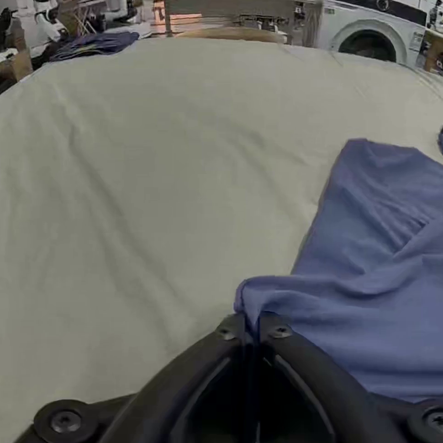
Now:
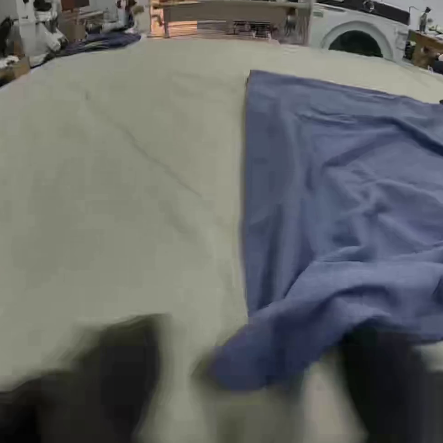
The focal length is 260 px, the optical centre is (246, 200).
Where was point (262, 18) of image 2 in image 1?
[270, 12]
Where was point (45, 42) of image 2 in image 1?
[46, 33]
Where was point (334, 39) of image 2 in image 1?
[345, 38]
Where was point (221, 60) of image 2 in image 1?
[225, 76]
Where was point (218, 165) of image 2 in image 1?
[220, 267]
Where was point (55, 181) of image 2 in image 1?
[41, 276]
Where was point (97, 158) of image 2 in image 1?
[84, 247]
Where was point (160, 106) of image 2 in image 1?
[153, 158]
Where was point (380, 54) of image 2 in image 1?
[394, 55]
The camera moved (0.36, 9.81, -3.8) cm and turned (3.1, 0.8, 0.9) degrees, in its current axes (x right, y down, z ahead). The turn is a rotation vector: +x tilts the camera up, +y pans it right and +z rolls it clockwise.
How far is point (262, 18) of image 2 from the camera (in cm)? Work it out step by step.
Match in image 1: (270, 12)
Lens distortion: too large to triangulate
Estimated depth ≈ 129.5 cm
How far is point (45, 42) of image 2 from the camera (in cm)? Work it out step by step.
Match in image 1: (46, 33)
Lens distortion: too large to triangulate
Estimated depth ≈ 227.4 cm
